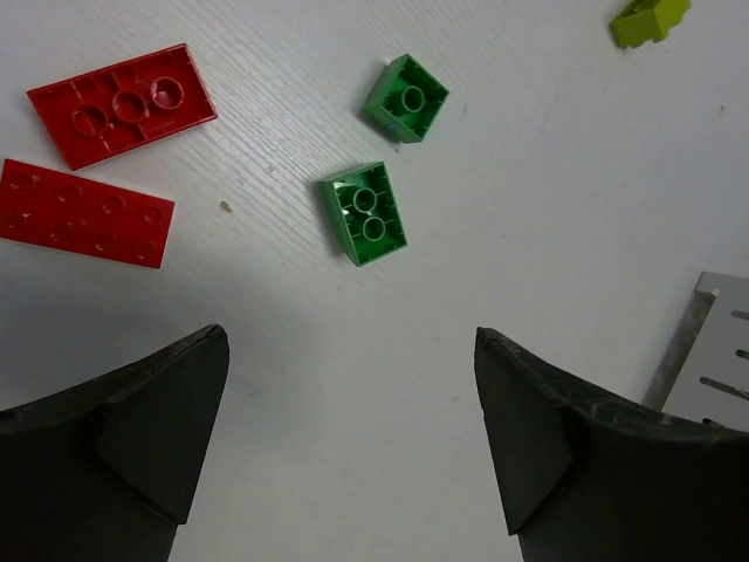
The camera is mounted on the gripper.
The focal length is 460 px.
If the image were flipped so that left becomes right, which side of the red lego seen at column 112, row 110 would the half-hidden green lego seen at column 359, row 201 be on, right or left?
left
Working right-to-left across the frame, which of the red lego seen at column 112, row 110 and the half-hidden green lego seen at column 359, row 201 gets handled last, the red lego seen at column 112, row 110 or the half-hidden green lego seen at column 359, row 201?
the red lego
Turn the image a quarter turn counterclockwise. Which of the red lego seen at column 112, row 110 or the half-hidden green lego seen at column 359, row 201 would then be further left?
the red lego
